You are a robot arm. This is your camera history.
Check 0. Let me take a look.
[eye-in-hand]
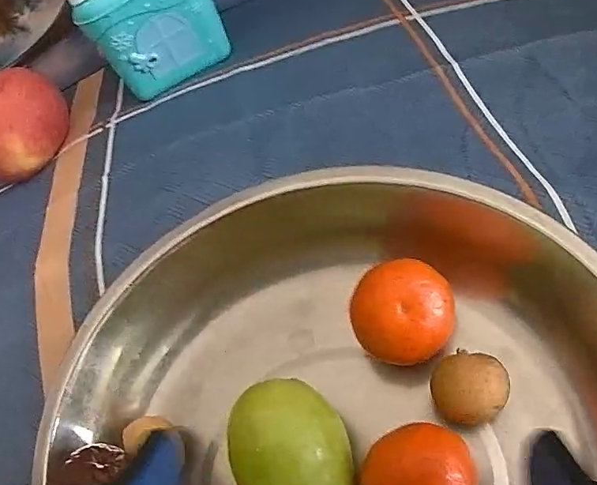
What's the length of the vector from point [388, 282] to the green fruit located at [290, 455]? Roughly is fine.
Roughly 6 cm.
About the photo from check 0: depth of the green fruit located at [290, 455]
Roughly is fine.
Roughly 13 cm.
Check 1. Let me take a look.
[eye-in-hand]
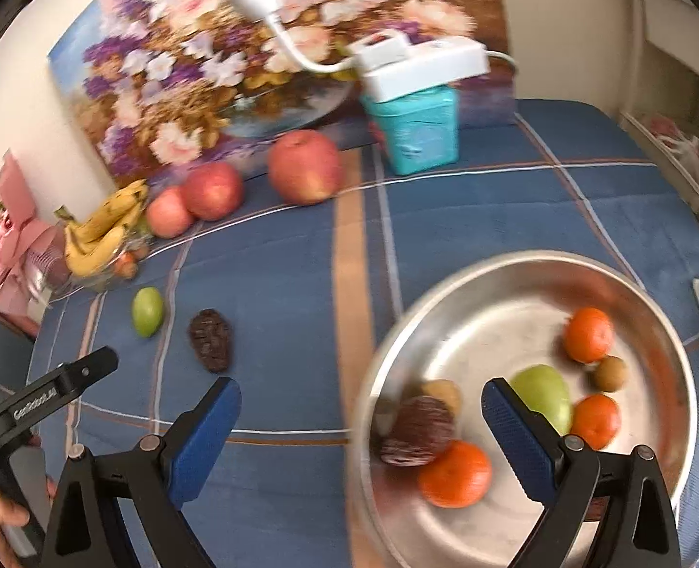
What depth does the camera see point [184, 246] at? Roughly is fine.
Roughly 33 cm.
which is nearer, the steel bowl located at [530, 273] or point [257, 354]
The steel bowl located at [530, 273].
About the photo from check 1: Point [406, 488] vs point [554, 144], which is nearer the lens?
Point [406, 488].
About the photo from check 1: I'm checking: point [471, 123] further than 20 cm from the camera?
Yes.
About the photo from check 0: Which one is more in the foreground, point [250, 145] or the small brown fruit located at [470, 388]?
The small brown fruit located at [470, 388].
